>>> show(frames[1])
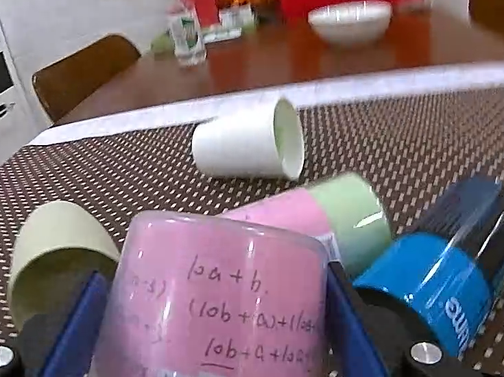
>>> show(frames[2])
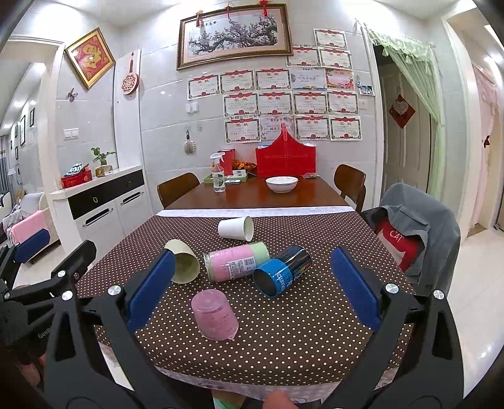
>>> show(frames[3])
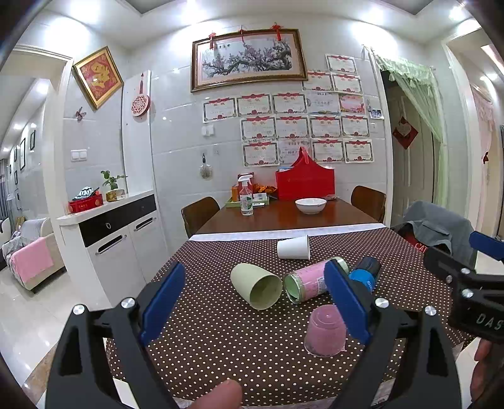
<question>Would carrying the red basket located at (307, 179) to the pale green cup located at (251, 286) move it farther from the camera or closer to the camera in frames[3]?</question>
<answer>Closer</answer>
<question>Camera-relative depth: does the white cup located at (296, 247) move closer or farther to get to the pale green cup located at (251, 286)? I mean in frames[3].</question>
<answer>Closer</answer>
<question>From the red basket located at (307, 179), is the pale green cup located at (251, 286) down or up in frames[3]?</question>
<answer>Down</answer>
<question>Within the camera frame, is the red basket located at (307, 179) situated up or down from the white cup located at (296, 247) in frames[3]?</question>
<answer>Up</answer>
